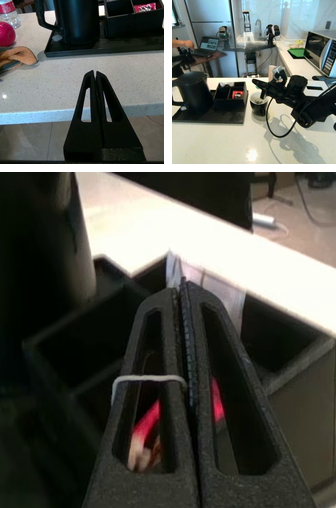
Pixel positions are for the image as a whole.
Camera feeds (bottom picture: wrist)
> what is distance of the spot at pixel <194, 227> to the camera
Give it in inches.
26in from the camera.
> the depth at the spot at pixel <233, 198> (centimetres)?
120cm.
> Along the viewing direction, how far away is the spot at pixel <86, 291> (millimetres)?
404mm or so.
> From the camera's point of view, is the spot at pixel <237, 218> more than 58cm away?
yes
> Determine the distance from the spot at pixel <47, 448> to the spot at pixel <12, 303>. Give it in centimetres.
approx 10cm
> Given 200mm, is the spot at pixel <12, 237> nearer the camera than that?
no
